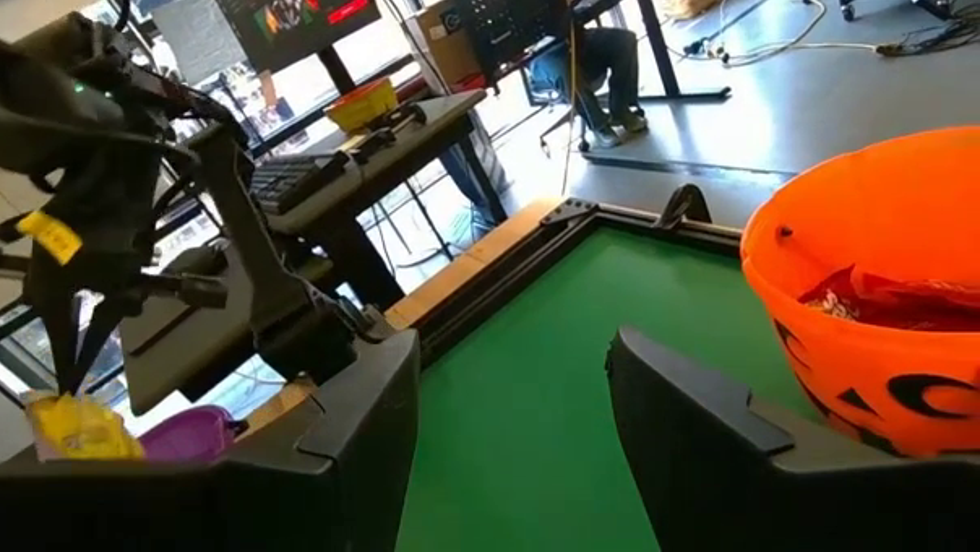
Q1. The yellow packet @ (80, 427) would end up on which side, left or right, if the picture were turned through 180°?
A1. right

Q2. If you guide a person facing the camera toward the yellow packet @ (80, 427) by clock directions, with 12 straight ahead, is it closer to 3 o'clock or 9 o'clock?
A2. 3 o'clock

